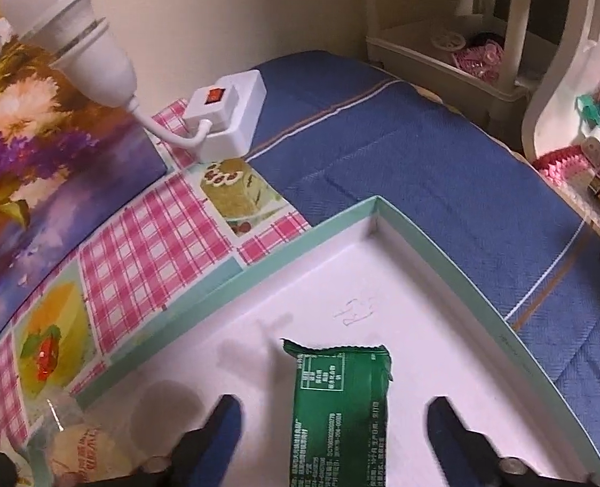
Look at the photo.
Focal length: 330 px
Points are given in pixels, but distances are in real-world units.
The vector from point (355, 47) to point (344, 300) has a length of 41.1 cm.
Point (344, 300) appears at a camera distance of 18.2 cm.
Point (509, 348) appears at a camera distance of 12.9 cm.
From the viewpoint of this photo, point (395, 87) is 30.5 cm away.
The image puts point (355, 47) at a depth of 42.2 cm.
